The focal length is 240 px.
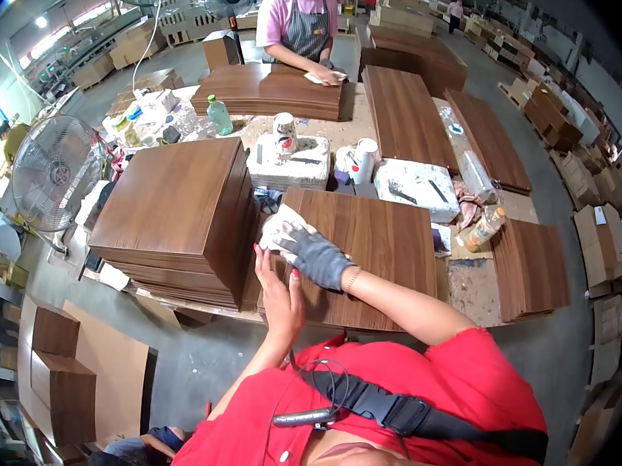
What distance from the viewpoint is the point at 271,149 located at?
795 mm

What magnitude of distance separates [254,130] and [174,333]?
4.660ft

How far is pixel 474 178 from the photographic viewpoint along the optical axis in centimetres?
80.7

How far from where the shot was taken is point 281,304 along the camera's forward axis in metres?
0.39

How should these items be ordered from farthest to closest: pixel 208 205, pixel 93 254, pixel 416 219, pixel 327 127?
1. pixel 327 127
2. pixel 93 254
3. pixel 416 219
4. pixel 208 205

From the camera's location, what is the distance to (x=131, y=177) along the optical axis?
47.6 cm

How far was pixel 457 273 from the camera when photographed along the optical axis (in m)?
0.70

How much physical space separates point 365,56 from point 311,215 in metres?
1.99

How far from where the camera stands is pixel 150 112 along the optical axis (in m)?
1.08

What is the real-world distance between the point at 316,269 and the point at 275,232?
142 mm

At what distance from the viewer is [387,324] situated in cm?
42.9

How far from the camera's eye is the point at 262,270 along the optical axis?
413 millimetres

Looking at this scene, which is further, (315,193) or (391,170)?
(391,170)

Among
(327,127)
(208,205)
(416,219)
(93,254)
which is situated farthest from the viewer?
(327,127)

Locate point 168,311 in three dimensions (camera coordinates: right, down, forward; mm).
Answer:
(-983, 548, 1401)

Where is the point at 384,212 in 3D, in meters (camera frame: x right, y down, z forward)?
(0.181, -0.049, 0.572)

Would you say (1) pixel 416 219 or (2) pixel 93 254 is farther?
(2) pixel 93 254

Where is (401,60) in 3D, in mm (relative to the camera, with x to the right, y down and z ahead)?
(843, -1571, 1672)

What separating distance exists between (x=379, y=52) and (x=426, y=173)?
1732mm

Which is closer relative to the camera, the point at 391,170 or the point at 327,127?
the point at 391,170

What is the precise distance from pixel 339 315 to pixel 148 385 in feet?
5.45

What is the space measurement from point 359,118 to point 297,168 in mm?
509

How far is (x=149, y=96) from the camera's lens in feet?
3.42
